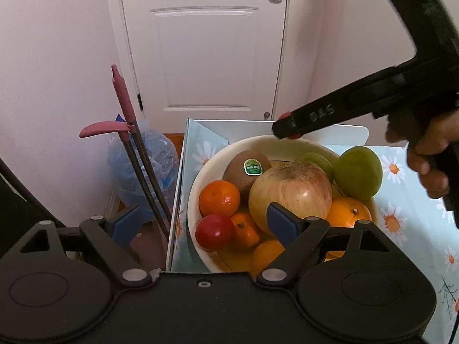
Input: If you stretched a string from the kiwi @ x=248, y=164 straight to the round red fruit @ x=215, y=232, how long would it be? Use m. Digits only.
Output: 0.087
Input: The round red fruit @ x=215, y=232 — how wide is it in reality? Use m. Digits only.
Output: 0.033
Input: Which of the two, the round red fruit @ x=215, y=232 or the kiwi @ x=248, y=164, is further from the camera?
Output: kiwi
